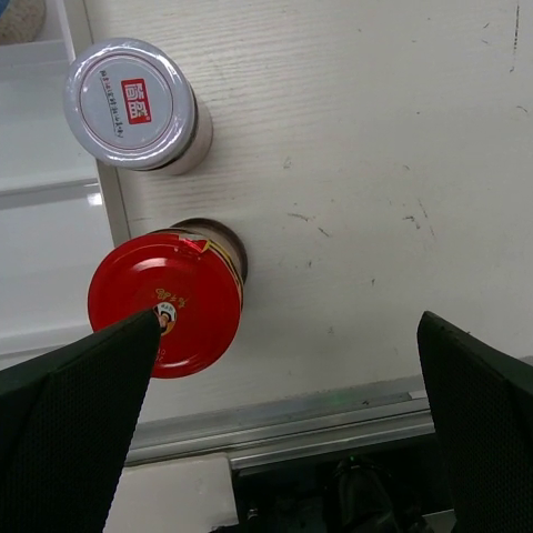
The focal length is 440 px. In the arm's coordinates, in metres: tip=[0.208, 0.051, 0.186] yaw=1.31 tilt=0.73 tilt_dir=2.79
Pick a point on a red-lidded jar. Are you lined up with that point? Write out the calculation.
Red-lidded jar: pixel (167, 302)
Going straight down, the gripper lands at: (276, 256)
Error right in the image ≈ -0.049 m
Error up in the image ≈ -0.002 m
Image right, in the arm's axes = (cos(yaw), sin(yaw)) = (cos(1.31), sin(1.31)) = (0.258, 0.966)
Image up, in the arm's axes = (-sin(yaw), cos(yaw)) = (-0.966, 0.258)
Move = error right · image right + error up · image up = -0.049 · (0.258, 0.966) + (-0.002) · (-0.966, 0.258) = (-0.011, -0.048) m
Goal = tip + move = (0.208, 0.051) + (-0.011, -0.048) = (0.197, 0.003) m
Distance to move = √((-0.011)² + (-0.048)²) = 0.049 m
Lined up (within 0.02 m)? 0.049 ≥ 0.02, so no
